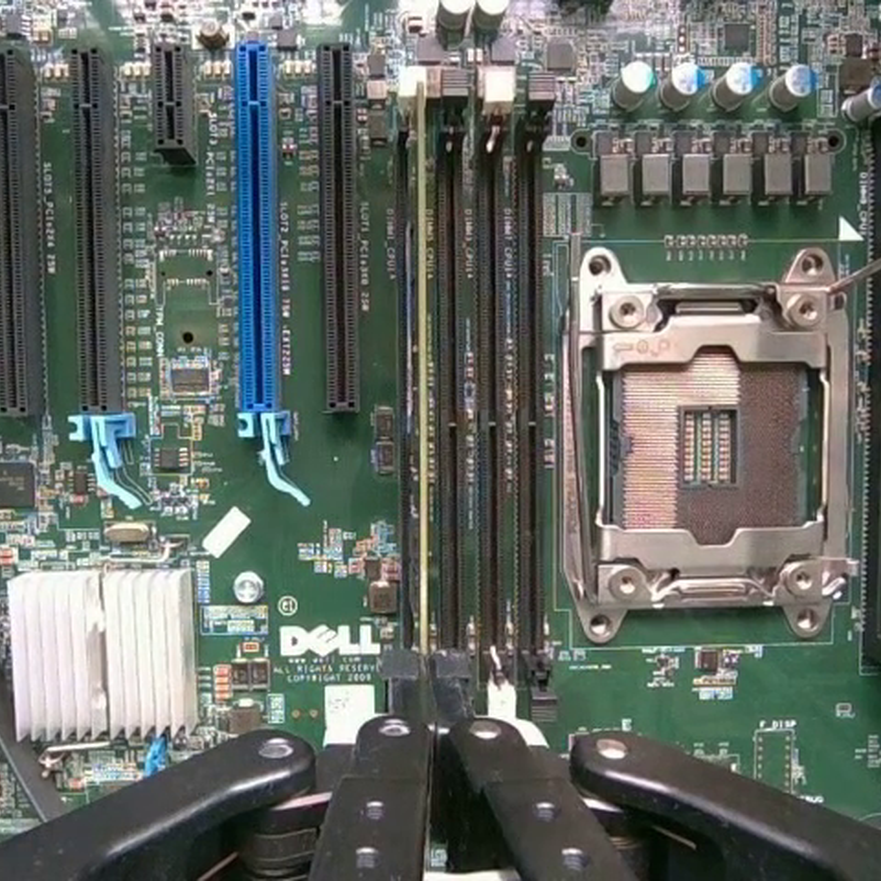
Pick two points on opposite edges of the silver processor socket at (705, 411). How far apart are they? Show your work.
Real size ≈ 8.4 cm
Endpoints: (704, 286), (707, 607)
Apparent size = √((707 − 704)² + (607 − 286)²) = 321 px
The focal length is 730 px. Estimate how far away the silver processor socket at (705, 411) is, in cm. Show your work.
Depth = focal length × real size / apparent size = 730 × 8.4 / 321 = 19.1 cm
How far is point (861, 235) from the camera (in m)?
0.190
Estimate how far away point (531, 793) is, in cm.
9.0
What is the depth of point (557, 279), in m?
0.189
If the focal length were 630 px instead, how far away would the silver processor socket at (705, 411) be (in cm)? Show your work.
Depth = focal length × real size / apparent size = 630 × 8.4 / 321 = 16.5 cm
